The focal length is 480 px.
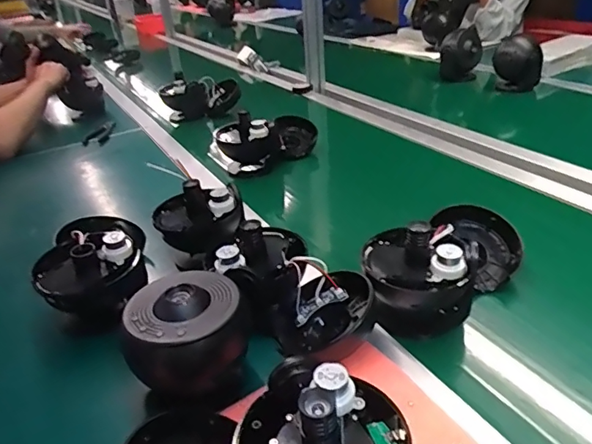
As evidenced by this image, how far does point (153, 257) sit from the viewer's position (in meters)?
0.720

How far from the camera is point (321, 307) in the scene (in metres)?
0.531

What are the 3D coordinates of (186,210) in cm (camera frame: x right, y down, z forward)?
(-15.2, -1.6, 66.8)

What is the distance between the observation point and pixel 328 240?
1.627m

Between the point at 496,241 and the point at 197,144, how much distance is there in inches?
34.48

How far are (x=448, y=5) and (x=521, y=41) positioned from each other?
0.464 meters

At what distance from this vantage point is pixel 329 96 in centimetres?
133.6

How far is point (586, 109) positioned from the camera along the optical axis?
1241mm

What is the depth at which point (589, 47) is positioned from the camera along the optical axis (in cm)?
131.6

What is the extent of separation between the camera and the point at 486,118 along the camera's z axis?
137.9cm

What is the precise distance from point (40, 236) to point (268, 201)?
1.270 ft

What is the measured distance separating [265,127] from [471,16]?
43.90 inches

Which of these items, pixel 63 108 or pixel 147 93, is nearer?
pixel 63 108

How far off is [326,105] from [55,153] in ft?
2.196

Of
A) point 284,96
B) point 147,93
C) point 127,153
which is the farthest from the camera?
point 147,93

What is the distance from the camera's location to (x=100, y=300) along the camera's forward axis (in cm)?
54.0

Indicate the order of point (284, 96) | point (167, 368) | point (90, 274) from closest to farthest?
point (167, 368) → point (90, 274) → point (284, 96)

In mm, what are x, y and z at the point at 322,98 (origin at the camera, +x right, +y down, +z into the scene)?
(72, -336, 1310)

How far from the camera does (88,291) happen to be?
0.531 meters

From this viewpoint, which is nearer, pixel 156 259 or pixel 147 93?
pixel 156 259

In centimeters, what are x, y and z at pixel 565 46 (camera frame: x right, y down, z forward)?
(72.2, -47.1, 129.3)

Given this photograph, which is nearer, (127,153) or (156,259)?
(156,259)

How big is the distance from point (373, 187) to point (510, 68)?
1.730ft
